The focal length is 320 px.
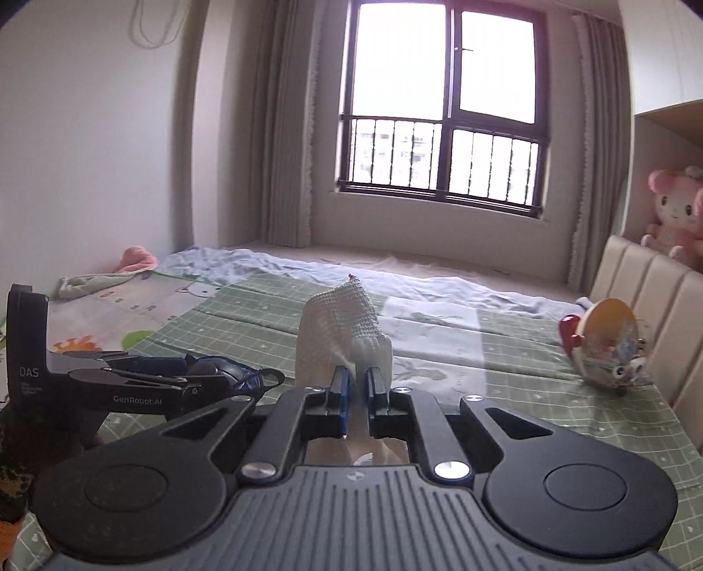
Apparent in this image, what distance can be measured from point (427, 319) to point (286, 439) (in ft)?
2.971

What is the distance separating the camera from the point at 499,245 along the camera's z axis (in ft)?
6.453

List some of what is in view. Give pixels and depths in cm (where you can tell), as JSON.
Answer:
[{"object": "pink towel", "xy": [133, 259], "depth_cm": 116.1}, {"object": "bed", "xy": [505, 377], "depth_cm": 68.3}, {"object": "barred window", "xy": [444, 131]}]

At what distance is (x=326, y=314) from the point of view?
0.470 feet

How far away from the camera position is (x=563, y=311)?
1.076 metres

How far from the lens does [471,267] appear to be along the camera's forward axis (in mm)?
1968

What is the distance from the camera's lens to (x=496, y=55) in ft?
5.200

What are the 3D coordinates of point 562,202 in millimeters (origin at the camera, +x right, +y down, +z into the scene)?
(1314, -595, 1735)

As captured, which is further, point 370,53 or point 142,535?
point 370,53

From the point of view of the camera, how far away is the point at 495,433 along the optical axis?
0.066m

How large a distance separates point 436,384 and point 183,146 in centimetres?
166.4

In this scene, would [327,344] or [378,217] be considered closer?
[327,344]

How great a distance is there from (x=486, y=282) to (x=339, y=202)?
1.091m

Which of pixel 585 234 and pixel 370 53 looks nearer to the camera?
pixel 585 234

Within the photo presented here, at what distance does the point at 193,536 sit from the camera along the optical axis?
0.036 m

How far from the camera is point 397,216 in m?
2.090

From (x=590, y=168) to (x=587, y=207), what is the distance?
0.252 m

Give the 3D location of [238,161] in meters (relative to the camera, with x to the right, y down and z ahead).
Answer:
(-0.802, -0.907, 1.985)
